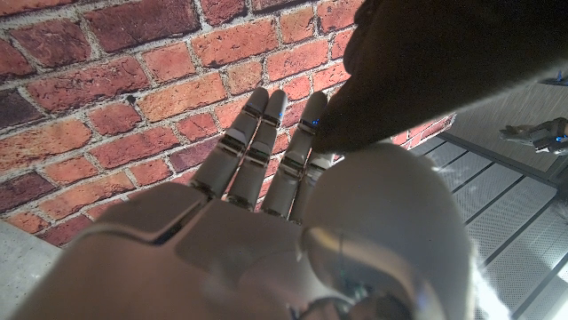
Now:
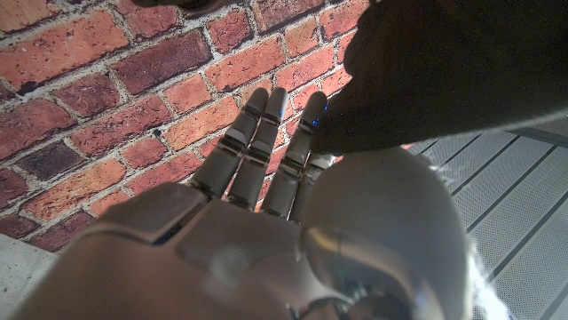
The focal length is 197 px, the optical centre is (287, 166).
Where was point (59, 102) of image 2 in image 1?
[16, 44]
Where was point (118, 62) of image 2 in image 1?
[92, 12]
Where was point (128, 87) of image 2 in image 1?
[101, 42]
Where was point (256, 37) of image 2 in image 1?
[250, 15]
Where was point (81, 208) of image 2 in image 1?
[33, 169]
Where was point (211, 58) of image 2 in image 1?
[199, 28]
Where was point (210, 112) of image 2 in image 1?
[193, 86]
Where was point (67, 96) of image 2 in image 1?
[27, 39]
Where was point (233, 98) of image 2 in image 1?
[219, 75]
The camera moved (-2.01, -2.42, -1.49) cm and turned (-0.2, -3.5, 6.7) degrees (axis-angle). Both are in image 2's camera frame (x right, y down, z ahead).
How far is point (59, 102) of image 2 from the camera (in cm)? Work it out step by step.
Same point in image 1: (16, 44)
Lens distortion: small, but non-square pixels can throw off triangulation
Depth by eye ≈ 36.8 cm
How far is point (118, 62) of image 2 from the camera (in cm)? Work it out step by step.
Same point in image 1: (92, 12)
Lens distortion: small, but non-square pixels can throw off triangulation
Depth by eye ≈ 37.6 cm
